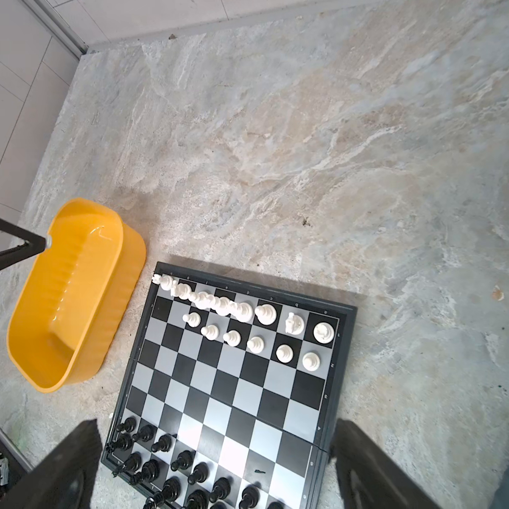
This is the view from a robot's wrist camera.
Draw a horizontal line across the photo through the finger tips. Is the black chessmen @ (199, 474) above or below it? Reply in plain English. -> The black chessmen @ (199, 474) appears below the finger tips in the photo.
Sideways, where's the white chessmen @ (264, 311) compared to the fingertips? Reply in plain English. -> The side-to-side move that centers the gripper on the white chessmen @ (264, 311) is 5.2 centimeters to the right.
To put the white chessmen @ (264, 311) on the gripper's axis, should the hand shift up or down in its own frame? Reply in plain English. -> In the gripper's frame, the vertical direction toward the white chessmen @ (264, 311) is down.
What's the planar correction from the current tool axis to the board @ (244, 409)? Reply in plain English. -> To line the gripper up with the board @ (244, 409) in its own frame, it should move 3.4 centimeters to the right and 16.3 centimeters down.
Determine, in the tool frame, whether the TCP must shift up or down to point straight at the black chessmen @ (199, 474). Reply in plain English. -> To aim directly at the black chessmen @ (199, 474), the end effector must shift, in its own frame, down.
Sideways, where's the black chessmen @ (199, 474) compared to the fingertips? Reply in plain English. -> The side-to-side move that centers the gripper on the black chessmen @ (199, 474) is 1.3 centimeters to the left.
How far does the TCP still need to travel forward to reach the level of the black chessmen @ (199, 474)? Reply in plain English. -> The gripper's remaining advance to be level with the black chessmen @ (199, 474) is 11.8 centimeters.
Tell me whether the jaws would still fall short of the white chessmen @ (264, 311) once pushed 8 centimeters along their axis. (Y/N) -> Y
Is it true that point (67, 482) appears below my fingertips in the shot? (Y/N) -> Y.
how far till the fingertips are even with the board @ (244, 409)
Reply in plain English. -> Depth-wise, along the approach, the board @ (244, 409) lies in front of the fingers by 14.4 centimeters.
